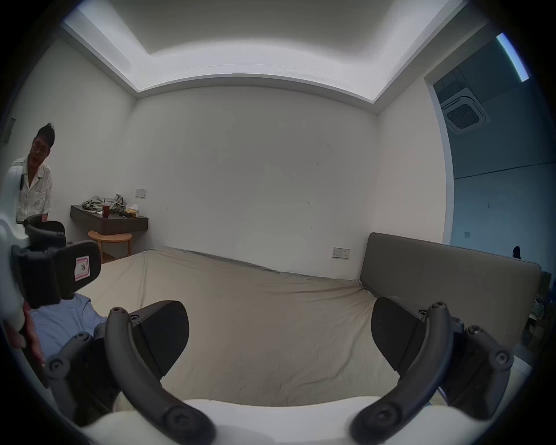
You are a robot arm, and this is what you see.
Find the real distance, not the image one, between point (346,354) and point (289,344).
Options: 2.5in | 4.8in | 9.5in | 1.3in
9.5in
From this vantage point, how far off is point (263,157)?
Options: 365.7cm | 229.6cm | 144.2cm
144.2cm
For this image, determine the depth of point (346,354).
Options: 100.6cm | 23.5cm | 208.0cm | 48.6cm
48.6cm
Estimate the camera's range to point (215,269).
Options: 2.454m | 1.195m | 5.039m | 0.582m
1.195m
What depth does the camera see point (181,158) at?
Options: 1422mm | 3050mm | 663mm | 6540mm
1422mm
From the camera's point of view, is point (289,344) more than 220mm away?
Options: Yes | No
Yes
